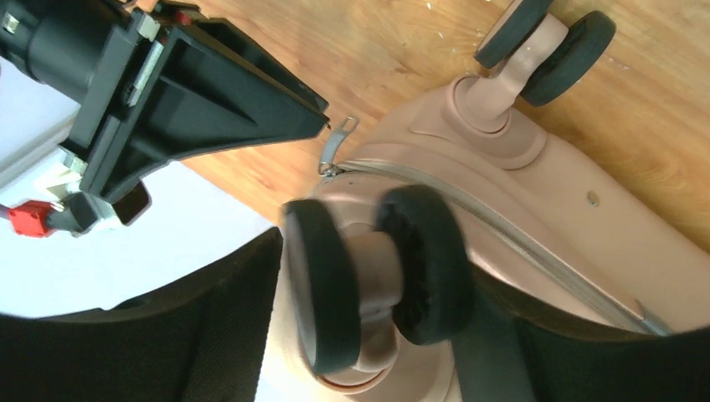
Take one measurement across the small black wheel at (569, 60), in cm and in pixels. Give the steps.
Real span: about 1.9 cm
Edges: (556, 50), (585, 73)
Span in pixels = sqrt((585 - 556)^2 + (73 - 50)^2) = 37 px
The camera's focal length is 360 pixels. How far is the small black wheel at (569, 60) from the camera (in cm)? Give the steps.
Depth = focal length * real span / span in pixels = 360 * 1.9 / 37 = 18.5 cm
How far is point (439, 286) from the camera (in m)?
0.103
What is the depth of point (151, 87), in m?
0.164
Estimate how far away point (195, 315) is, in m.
0.084
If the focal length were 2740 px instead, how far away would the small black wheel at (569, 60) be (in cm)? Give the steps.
Depth = focal length * real span / span in pixels = 2740 * 1.9 / 37 = 140.7 cm
